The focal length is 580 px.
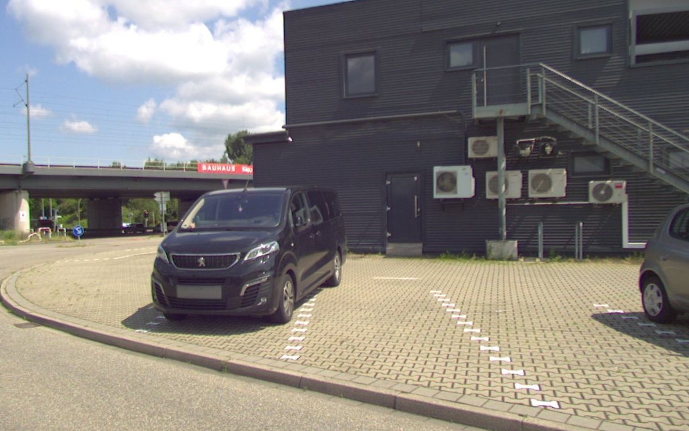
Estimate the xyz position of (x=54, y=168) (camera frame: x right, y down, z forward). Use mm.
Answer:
(-27835, -4349, 52527)

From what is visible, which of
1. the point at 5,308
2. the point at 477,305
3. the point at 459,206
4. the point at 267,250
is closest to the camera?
the point at 267,250

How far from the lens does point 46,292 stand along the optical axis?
36.2 feet

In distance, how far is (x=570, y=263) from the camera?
1428 cm

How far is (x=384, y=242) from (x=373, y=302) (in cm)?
806

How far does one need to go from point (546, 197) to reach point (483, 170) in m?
1.74

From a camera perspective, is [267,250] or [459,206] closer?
[267,250]

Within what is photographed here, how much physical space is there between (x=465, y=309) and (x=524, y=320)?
2.95 feet

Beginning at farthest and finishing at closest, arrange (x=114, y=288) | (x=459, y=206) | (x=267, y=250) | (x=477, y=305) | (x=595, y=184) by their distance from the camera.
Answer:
(x=459, y=206) > (x=595, y=184) > (x=114, y=288) > (x=477, y=305) > (x=267, y=250)

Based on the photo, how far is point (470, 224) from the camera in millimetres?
16602

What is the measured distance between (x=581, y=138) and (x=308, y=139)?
7290 mm

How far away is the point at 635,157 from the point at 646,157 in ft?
0.68

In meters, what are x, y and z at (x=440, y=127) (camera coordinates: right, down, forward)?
(2.62, -2.40, 16.79)

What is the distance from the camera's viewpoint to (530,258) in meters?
15.6

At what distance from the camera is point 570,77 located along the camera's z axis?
14650 mm

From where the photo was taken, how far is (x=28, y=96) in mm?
50311

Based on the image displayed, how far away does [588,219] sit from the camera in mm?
15855

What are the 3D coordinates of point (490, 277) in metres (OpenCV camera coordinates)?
(2.79, 1.19, 11.82)

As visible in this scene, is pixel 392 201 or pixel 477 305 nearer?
pixel 477 305

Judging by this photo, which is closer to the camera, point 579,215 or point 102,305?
point 102,305

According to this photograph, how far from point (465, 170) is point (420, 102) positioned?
7.77 feet

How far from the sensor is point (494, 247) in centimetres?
1542

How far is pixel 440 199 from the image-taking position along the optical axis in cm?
1681
